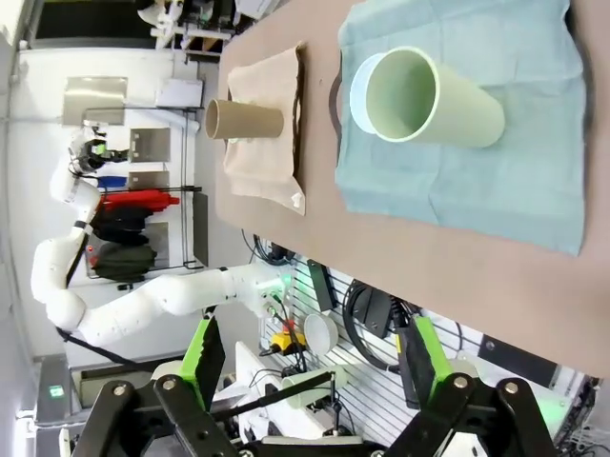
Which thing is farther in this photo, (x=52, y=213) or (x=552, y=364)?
(x=52, y=213)

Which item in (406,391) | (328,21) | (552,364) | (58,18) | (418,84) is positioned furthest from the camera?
(58,18)

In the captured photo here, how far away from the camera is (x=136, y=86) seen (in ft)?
11.80

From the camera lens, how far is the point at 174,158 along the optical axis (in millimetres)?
4088

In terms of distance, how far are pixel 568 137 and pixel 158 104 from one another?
4299 millimetres

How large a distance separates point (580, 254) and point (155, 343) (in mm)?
4889

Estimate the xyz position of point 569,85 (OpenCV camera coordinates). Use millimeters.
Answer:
(276, -160, 259)

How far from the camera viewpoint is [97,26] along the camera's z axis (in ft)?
9.91

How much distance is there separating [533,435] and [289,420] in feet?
3.64

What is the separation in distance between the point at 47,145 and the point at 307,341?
13.183ft

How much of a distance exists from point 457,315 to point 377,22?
1.484 feet

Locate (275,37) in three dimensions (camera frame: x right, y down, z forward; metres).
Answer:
(-0.075, -0.495, 0.750)

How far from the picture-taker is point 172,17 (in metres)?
2.45

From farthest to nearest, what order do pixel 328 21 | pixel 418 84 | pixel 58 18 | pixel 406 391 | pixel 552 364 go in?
pixel 58 18
pixel 406 391
pixel 328 21
pixel 552 364
pixel 418 84

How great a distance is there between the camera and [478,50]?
34.5 centimetres

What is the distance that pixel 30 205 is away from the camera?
315.9cm

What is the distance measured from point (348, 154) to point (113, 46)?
165.46 inches

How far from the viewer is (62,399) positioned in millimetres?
3029

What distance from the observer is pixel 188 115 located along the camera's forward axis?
158.99 inches

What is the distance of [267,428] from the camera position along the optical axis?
1.16 m

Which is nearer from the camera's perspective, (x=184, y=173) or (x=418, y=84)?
(x=418, y=84)

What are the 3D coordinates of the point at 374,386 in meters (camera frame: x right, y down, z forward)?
(0.167, 0.365, 0.784)

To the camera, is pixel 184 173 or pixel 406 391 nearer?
pixel 406 391
